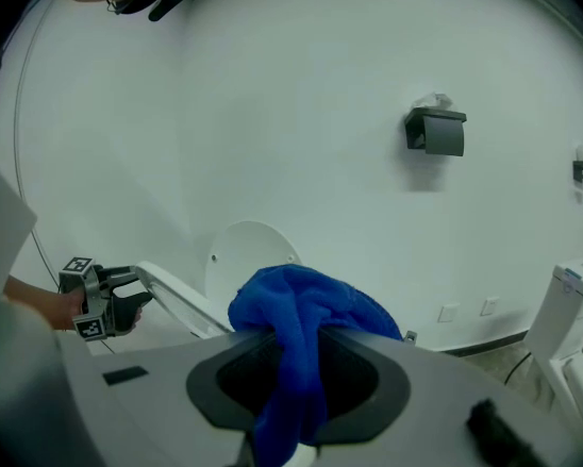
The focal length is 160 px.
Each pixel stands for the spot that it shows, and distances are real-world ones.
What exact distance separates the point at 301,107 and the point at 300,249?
0.54m

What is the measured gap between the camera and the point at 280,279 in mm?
104

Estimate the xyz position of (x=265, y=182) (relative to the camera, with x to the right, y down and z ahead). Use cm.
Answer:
(-10.5, -20.5, 63.1)

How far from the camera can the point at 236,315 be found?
0.10 m

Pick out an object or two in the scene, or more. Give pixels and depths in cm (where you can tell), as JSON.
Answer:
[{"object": "black paper holder", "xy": [437, 133]}, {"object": "crumpled bright-blue cloth", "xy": [302, 320], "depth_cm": 9.1}]

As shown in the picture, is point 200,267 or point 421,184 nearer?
point 421,184

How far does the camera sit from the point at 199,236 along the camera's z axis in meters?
0.83

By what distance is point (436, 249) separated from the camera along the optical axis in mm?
452

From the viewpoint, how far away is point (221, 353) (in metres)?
0.06

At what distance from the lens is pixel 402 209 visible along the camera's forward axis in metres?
0.47

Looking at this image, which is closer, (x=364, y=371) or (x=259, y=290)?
(x=364, y=371)

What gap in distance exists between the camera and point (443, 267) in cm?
45.3

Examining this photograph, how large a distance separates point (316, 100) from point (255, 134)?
0.27 metres

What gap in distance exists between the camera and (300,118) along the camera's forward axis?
1.722 feet

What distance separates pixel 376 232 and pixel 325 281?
50.5cm

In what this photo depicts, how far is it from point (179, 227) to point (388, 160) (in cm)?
100.2

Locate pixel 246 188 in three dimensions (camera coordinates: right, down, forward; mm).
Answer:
(-193, -192, 668)

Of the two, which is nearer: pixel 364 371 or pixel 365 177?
pixel 364 371
